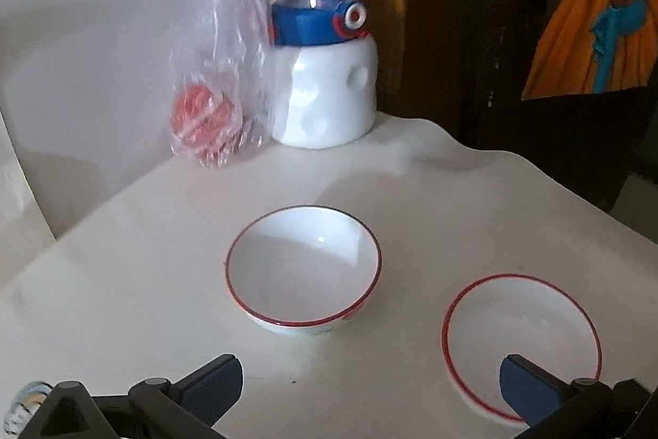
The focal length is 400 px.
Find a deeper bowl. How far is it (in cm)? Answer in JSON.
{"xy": [305, 264], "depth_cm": 25.8}
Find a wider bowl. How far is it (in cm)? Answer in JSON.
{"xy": [521, 337], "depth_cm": 23.2}
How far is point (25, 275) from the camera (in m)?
0.249
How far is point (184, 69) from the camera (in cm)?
28.4
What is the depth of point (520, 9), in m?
0.502
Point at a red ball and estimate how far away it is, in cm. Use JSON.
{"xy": [208, 118], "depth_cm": 30.1}
